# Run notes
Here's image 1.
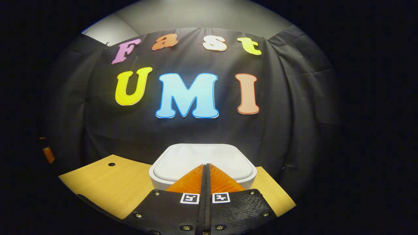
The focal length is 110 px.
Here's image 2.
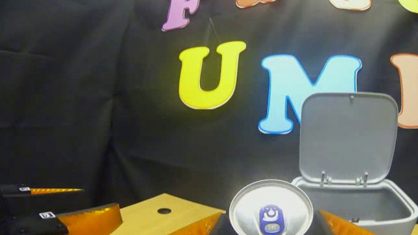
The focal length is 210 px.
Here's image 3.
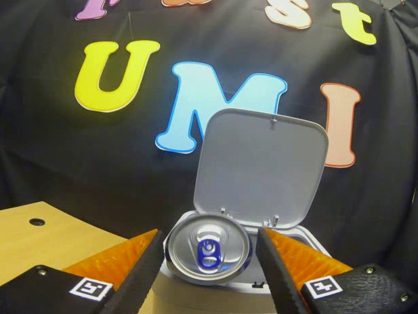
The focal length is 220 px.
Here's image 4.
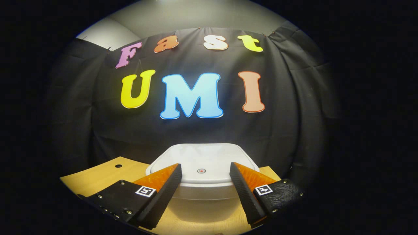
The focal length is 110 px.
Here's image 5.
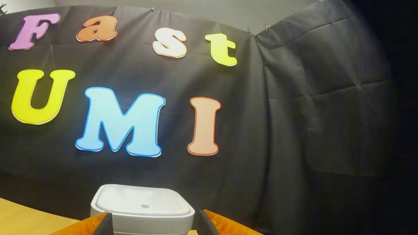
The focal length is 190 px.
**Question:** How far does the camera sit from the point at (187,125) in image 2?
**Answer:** 80.7 centimetres.

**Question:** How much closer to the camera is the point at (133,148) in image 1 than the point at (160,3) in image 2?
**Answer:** 42.0 centimetres.

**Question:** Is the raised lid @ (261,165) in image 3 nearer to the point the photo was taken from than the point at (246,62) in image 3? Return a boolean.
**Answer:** True

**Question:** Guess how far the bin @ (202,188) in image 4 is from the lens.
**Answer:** 12.1 centimetres.

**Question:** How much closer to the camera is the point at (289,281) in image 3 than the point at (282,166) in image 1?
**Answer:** 53.1 centimetres.

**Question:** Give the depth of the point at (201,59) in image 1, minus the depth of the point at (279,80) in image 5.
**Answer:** -40.7 centimetres.

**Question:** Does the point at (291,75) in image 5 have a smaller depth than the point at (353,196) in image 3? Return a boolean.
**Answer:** False

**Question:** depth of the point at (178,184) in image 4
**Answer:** 11.3 centimetres.

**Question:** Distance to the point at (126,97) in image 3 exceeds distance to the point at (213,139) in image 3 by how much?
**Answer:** 30.3 centimetres.

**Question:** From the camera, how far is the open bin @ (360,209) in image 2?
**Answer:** 30.1 centimetres.

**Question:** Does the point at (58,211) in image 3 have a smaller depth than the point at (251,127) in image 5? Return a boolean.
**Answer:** True

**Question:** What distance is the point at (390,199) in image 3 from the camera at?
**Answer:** 54.8 centimetres.

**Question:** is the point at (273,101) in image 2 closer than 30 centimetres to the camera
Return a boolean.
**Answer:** False

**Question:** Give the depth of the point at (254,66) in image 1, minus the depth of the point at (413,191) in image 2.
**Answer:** 22.2 centimetres.

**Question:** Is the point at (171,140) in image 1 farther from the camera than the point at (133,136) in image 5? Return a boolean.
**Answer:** False

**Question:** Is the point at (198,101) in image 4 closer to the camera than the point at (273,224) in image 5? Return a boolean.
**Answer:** True

